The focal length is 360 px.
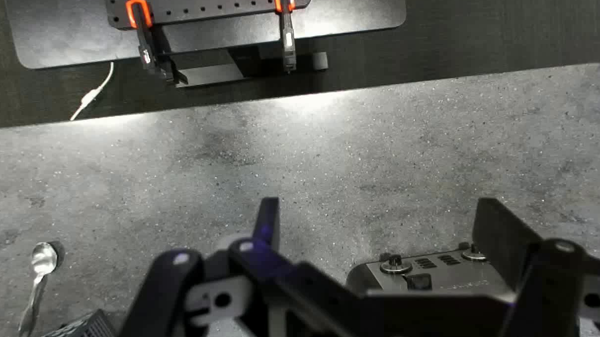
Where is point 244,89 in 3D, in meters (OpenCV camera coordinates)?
(-0.244, -0.350, 1.602)

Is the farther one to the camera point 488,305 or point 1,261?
point 1,261

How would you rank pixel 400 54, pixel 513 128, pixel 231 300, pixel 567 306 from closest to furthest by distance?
pixel 567 306
pixel 231 300
pixel 513 128
pixel 400 54

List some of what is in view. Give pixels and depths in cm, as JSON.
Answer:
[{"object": "basket", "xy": [95, 333], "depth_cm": 55.9}, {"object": "spoon", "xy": [44, 259], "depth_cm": 57.3}]

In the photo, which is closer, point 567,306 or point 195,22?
point 567,306

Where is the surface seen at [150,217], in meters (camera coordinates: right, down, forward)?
(-0.242, 0.079, 0.592)

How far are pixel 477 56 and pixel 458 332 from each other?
5.941 feet

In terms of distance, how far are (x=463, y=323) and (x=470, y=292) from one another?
452mm

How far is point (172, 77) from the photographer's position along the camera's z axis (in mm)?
626

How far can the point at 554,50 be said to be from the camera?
5.401 feet

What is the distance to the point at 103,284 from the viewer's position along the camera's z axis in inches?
23.45

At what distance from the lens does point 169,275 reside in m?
0.101

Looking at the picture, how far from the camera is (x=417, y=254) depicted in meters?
0.644

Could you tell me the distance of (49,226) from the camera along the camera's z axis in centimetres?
57.8

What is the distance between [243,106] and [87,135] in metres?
0.245

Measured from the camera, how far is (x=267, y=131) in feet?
1.960

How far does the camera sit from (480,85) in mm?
629

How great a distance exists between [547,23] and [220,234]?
1797 mm
